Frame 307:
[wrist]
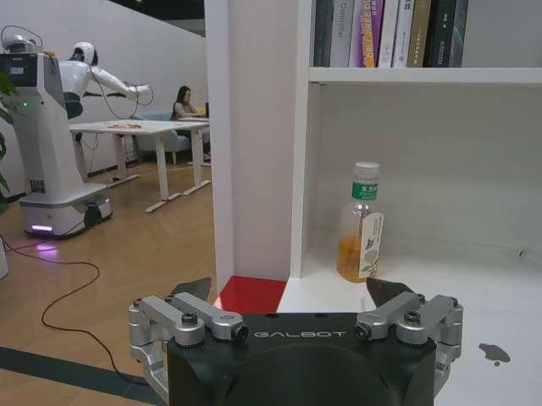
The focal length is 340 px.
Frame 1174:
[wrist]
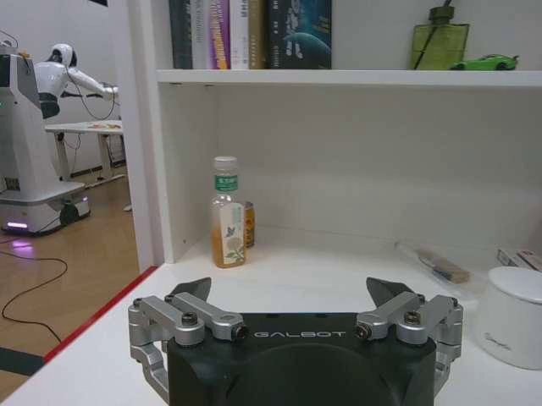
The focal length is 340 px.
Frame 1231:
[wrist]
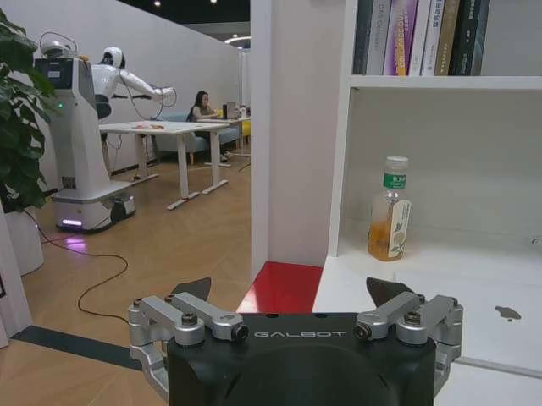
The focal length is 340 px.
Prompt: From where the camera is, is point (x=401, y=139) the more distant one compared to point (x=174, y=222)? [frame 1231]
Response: no

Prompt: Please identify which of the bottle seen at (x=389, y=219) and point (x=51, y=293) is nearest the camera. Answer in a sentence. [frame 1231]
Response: Of the bottle seen at (x=389, y=219) and point (x=51, y=293), the camera is closer to the bottle seen at (x=389, y=219).

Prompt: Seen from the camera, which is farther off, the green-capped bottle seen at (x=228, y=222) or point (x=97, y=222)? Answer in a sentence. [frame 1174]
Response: Measured from the camera, the farther of the green-capped bottle seen at (x=228, y=222) and point (x=97, y=222) is point (x=97, y=222).

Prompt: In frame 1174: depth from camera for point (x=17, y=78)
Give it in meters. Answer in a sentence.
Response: The distance from the camera to point (x=17, y=78) is 2.24 m.

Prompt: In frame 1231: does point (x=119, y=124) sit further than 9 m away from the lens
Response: no

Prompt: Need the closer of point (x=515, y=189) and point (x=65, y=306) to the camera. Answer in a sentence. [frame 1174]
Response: Between point (x=515, y=189) and point (x=65, y=306), the lens is nearest to point (x=515, y=189).

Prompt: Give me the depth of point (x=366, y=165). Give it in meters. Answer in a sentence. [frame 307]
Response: The z-distance from the camera to point (x=366, y=165) is 0.52 m.

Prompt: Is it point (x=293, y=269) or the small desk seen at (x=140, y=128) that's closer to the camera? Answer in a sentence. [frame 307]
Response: Point (x=293, y=269) and the small desk seen at (x=140, y=128) differ in depth, and the closer of them is point (x=293, y=269).

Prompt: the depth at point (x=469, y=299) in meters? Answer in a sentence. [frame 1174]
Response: The z-distance from the camera to point (x=469, y=299) is 0.54 m.

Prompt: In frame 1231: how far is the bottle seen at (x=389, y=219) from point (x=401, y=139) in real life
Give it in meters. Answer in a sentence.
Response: From point (x=401, y=139) to the bottle seen at (x=389, y=219) it is 0.26 m.

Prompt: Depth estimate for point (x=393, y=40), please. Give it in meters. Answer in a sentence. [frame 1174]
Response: The z-distance from the camera to point (x=393, y=40) is 0.64 m.

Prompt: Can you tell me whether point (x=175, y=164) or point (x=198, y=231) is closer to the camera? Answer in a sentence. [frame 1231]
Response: Of point (x=198, y=231) and point (x=175, y=164), the one nearer the lens is point (x=198, y=231).

